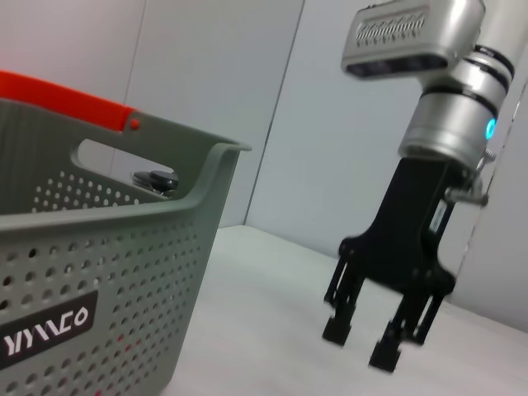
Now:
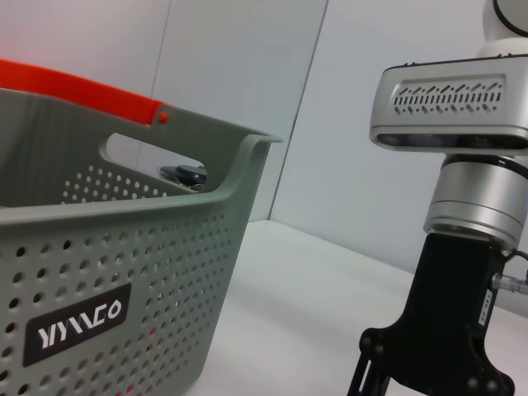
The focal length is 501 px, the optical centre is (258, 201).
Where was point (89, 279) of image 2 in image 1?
[55, 286]
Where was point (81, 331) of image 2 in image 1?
[47, 338]
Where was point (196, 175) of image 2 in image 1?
[170, 181]
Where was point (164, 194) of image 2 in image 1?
[136, 200]
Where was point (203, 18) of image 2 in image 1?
[177, 25]
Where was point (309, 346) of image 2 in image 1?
[280, 349]
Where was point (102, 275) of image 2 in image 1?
[68, 282]
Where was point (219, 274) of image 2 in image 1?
[189, 280]
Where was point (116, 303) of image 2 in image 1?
[83, 310]
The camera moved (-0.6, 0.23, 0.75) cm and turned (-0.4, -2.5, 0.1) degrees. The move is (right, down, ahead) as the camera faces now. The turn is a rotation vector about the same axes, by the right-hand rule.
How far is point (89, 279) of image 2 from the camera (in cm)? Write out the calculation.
Match in image 1: (55, 286)
Lens distortion: small
With the camera's turn undone = (55, 286) rotated by (0.4, 2.5, -0.1) degrees = (80, 281)
Disparity in x = 80 - 89 = -9 px, too small to triangulate
Depth: about 21.7 cm
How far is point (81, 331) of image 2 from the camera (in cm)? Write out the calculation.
Match in image 1: (47, 338)
Lens distortion: small
With the camera's turn undone = (47, 338) rotated by (0.4, 2.5, -0.1) degrees = (73, 332)
Disparity in x = 73 - 81 = -8 px, too small to triangulate
Depth: about 22.2 cm
